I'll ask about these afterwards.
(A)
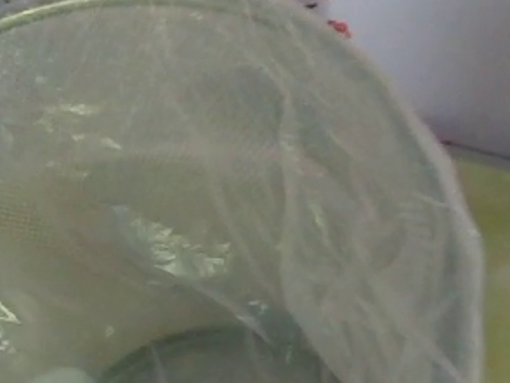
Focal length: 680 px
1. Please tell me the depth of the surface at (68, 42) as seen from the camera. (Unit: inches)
10.9 inches.
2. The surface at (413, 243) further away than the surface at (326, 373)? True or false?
False.
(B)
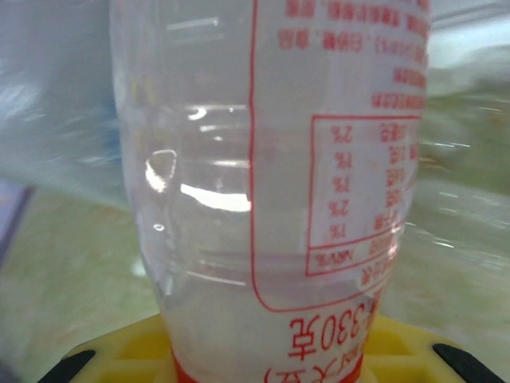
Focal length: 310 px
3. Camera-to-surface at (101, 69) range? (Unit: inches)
9.7 inches.
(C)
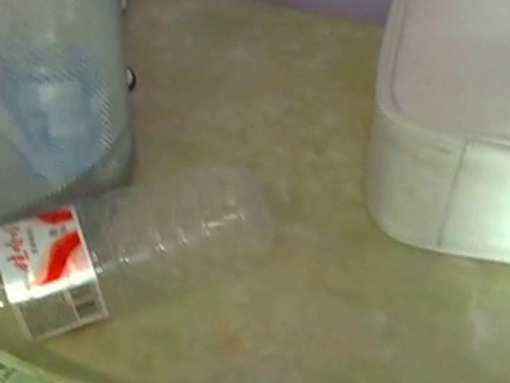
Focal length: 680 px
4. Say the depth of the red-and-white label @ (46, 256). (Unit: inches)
14.2 inches.
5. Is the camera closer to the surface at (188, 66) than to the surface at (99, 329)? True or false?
False.
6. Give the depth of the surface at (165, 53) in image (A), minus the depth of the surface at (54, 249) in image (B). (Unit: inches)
-10.4 inches.
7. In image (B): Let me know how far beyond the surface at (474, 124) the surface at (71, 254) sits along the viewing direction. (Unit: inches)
8.7 inches.
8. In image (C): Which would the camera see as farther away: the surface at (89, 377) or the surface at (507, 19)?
The surface at (507, 19).
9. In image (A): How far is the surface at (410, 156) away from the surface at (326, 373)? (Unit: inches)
9.6 inches.
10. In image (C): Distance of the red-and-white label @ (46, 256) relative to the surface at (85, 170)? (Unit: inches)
2.9 inches.
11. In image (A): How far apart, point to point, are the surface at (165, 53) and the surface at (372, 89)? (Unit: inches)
3.8 inches.
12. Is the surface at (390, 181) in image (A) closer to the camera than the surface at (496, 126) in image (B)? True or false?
True.
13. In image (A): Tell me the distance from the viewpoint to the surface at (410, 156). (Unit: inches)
7.8 inches.
